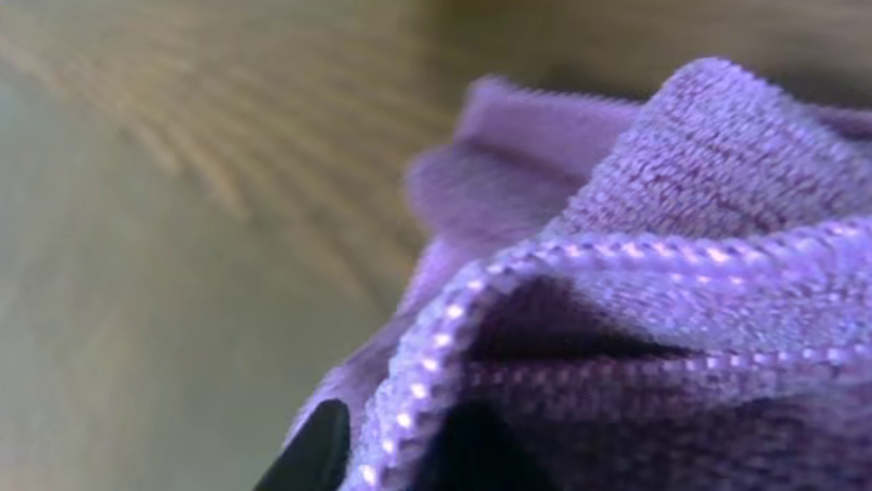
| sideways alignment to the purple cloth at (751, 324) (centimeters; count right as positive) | 6 |
